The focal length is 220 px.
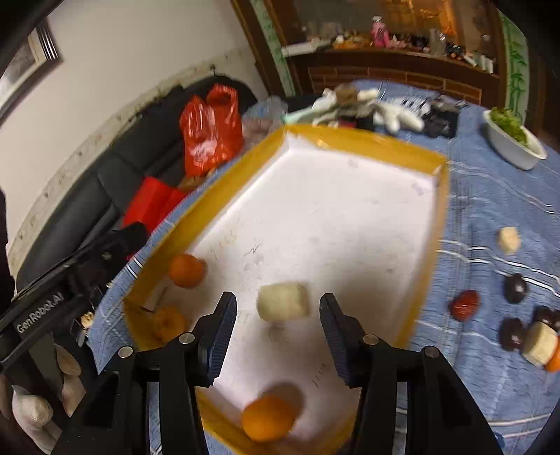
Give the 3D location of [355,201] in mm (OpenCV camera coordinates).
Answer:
(84, -42, 216)

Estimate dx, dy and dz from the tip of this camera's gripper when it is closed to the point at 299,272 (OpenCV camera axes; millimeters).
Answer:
(19, -9, 58)

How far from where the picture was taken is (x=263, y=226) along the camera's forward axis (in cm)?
23.1

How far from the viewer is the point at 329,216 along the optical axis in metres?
0.21

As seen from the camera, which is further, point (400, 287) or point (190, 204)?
point (190, 204)

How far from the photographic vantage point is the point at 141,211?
25.38 inches

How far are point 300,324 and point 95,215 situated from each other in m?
1.03

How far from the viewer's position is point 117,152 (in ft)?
2.47

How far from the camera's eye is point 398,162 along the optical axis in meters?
0.22

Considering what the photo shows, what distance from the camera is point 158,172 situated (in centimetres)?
88.4

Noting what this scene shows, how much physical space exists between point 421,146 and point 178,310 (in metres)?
0.38

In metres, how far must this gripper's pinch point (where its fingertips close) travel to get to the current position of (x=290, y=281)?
0.06

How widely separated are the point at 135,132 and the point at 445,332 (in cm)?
124.3

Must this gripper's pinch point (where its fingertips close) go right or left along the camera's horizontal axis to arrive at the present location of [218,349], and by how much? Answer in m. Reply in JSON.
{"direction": "left", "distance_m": 0.025}

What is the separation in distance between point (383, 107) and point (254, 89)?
4.962ft

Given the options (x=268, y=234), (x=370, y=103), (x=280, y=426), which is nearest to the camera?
(x=280, y=426)

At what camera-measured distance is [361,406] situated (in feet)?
0.15

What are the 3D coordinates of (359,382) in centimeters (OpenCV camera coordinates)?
(3.0, 5.1, 6.1)

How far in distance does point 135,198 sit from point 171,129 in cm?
43.2

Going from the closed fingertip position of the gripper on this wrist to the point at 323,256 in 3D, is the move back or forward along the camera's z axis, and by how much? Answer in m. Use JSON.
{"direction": "forward", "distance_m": 0.061}

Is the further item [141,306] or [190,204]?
[190,204]

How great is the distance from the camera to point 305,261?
0.19m

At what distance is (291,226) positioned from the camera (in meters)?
0.22

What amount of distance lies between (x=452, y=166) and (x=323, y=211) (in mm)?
198

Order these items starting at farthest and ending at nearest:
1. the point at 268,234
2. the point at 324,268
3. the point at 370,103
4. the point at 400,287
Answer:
1. the point at 370,103
2. the point at 268,234
3. the point at 324,268
4. the point at 400,287

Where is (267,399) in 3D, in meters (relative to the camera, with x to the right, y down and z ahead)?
(-0.006, 0.104, 0.114)

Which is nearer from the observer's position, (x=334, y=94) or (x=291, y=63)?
(x=334, y=94)
